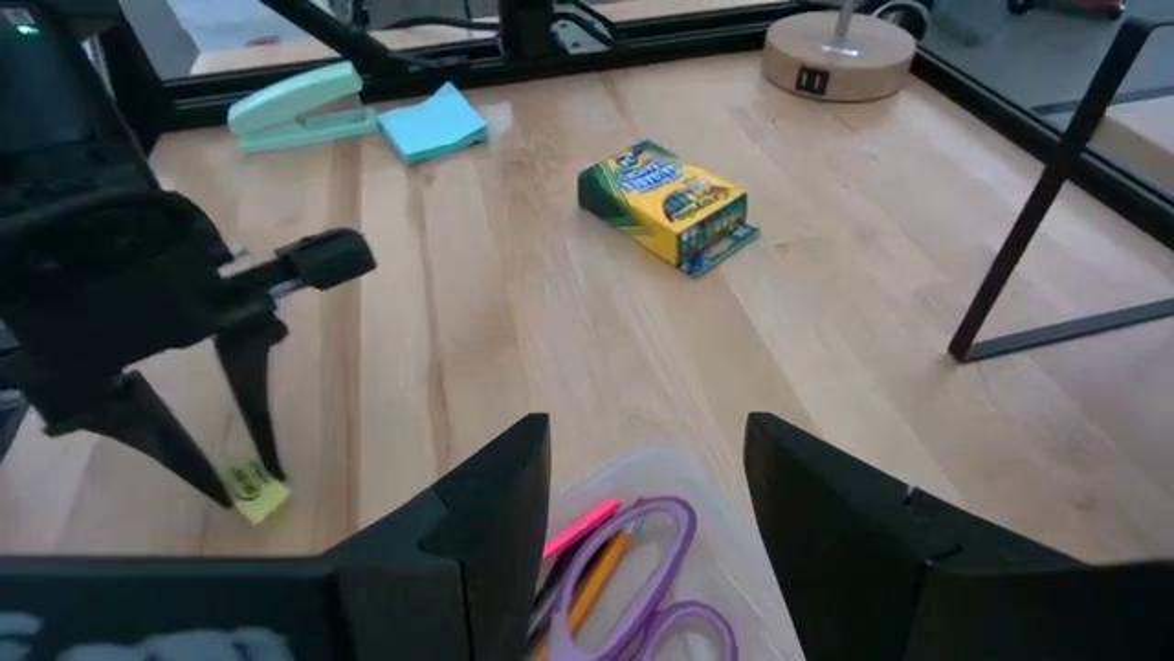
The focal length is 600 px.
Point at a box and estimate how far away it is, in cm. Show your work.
Pixel: (653, 193)
Edges: (600, 162), (741, 247)
Apparent size = √((741 - 600)² + (247 - 162)²) = 165 px
Physical size ≈ 11.8 cm
Distance from the camera = focal length · physical size / apparent size = 600 · 11.8 / 165 = 42.9 cm
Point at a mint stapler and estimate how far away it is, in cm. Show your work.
Pixel: (276, 122)
Edges: (229, 129), (343, 101)
Apparent size = √((343 - 229)² + (129 - 101)²) = 117 px
Physical size ≈ 9.6 cm
Distance from the camera = focal length · physical size / apparent size = 600 · 9.6 / 117 = 49.2 cm
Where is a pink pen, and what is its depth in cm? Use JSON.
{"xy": [609, 505], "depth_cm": 26.2}
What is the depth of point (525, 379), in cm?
33.5
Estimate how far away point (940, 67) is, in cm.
55.2
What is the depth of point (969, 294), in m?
0.37
